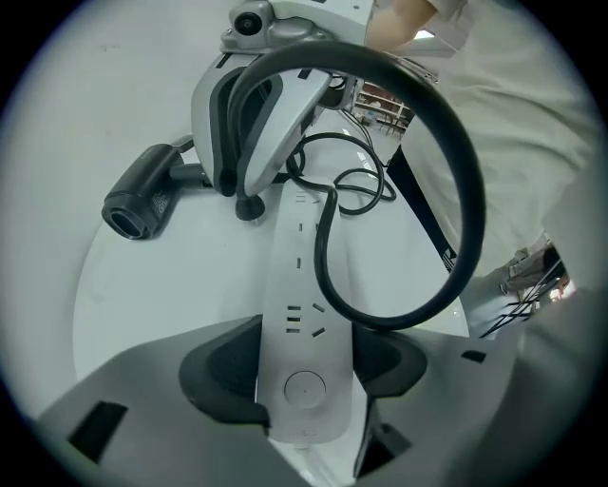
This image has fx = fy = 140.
What's the straight distance from the white power strip at 302,315 over to pixel 418,282 (millimeters)? Number only. -> 136
From the camera's point of view, which is nearer: pixel 313,275 or pixel 274,364? -> pixel 274,364
Depth-wise, how much farther is pixel 218,308 than pixel 342,332 (millimeters)? Number only. -> 29
what depth is the white power strip at 302,315 at
(Unit: millimeters) Number only. -> 80
What's nearer the camera in this picture, pixel 221,301 or pixel 418,282? -> pixel 221,301
